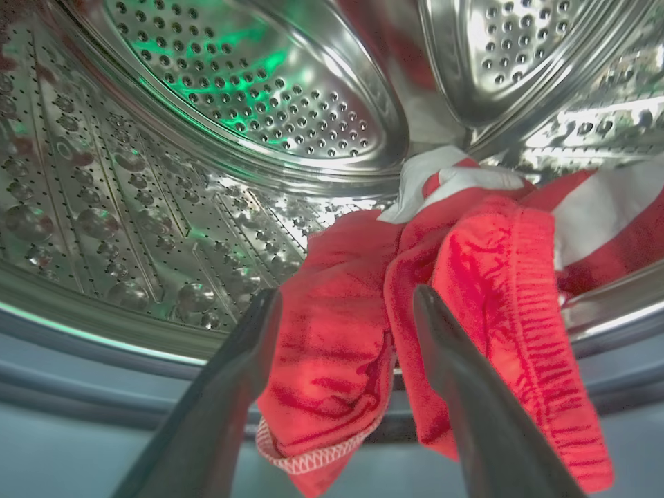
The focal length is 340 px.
Q: What's the spatial distance between the surface at (112, 362) and the surface at (175, 354)?
A: 2.6 centimeters
Q: Taking the surface at (37, 375) as the reference, how far behind it is the surface at (175, 354) in depth?
A: 3.1 centimeters
Q: What depth would a depth sensor at the camera report for the surface at (134, 353)?
A: 15.8 centimeters
Q: What's the range from the camera to the surface at (112, 362)?
A: 15.3 centimeters
Q: I need to know if the surface at (156, 364) is closer than 8 centimeters to the camera.
A: no
Q: distance from camera to the surface at (79, 389)?
A: 14.2 centimeters
Q: How much distance lies between the surface at (37, 375) and the surface at (79, 389), point to point?
A: 1.7 centimeters
Q: Find the distance between the surface at (83, 330) and the camera.
A: 15.2 centimeters
